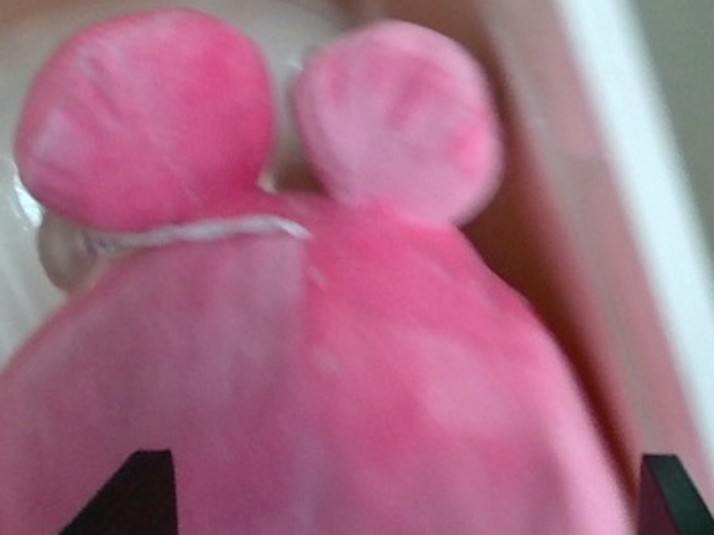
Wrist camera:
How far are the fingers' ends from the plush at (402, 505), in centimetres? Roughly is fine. Roughly 2 cm.
